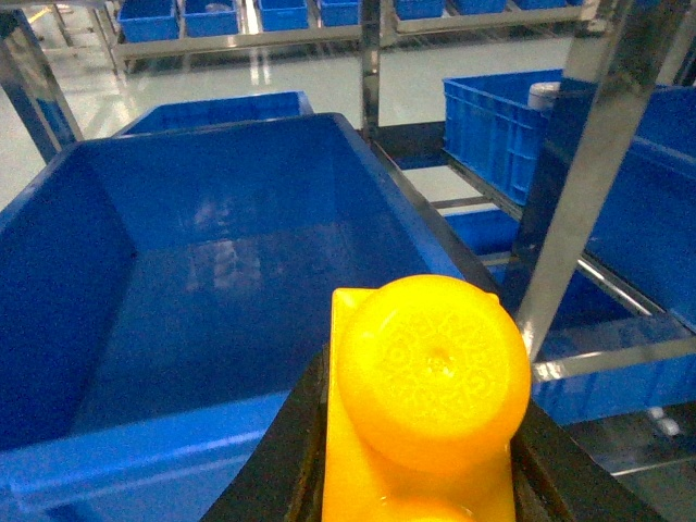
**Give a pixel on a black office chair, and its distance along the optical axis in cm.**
no black office chair visible

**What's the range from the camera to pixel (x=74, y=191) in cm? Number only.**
50.8

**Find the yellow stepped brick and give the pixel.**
(x=425, y=398)

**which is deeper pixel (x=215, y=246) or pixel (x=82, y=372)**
pixel (x=215, y=246)

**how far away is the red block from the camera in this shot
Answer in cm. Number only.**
not in frame

